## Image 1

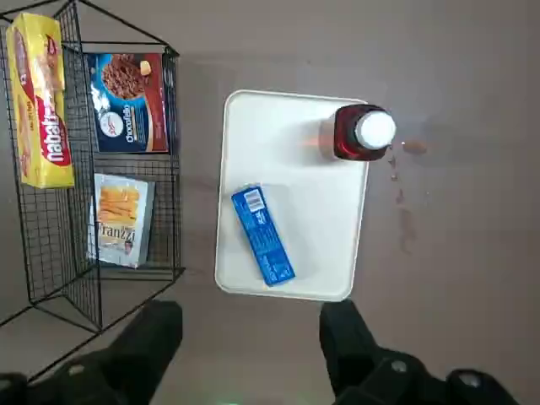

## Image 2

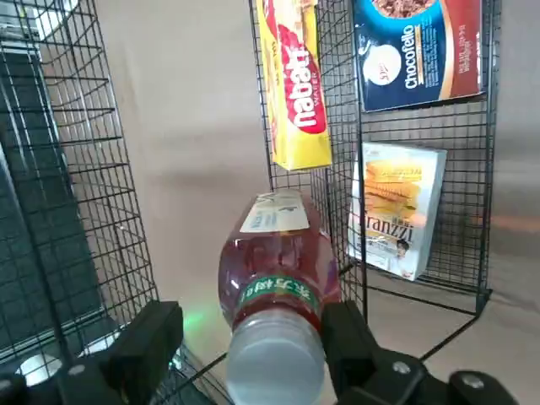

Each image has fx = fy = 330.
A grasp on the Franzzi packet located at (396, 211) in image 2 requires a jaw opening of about 101 mm.
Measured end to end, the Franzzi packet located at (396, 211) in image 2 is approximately 156 mm.
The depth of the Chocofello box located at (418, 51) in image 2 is 323 mm.
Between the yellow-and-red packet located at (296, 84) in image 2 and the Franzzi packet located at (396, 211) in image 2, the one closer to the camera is the yellow-and-red packet.
